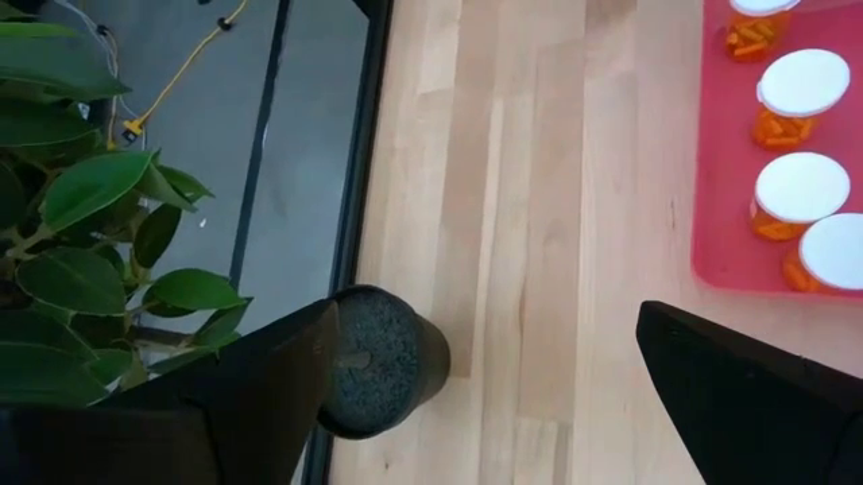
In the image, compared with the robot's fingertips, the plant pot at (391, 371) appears lower.
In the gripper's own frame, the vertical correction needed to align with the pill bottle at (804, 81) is 2.4 in up.
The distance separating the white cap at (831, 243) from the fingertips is 10.5 in.
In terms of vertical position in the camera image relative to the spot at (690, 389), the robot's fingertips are further up.
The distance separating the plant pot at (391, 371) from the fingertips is 10.0 in.
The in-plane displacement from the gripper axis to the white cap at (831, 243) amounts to 8.8 in right and 1.2 in down.
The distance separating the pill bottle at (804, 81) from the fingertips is 12.3 in.
